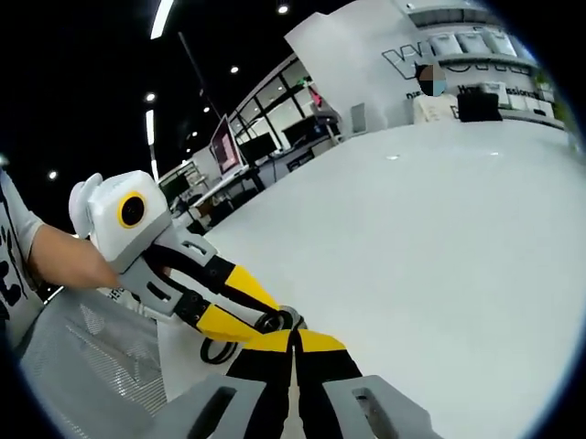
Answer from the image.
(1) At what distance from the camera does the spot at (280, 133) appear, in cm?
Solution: 374.7
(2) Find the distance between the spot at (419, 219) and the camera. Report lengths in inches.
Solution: 7.3
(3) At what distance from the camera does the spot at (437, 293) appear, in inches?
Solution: 4.3
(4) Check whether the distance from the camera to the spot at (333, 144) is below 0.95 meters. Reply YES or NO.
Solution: NO
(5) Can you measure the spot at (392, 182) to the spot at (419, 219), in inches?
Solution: 5.3
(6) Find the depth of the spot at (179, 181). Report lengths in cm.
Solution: 307.0
